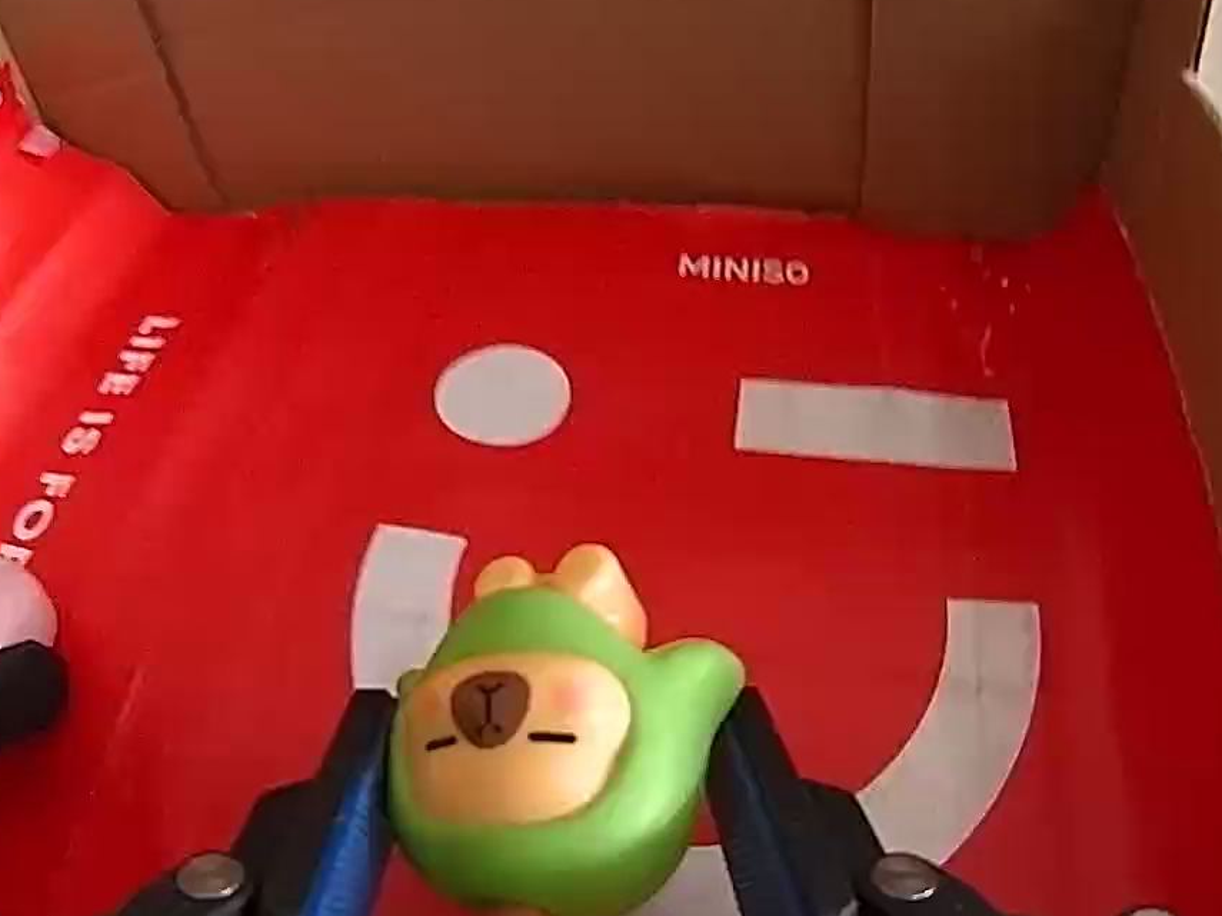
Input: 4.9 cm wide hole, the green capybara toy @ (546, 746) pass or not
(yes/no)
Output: Yes
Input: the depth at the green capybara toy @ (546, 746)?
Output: 9.3 cm
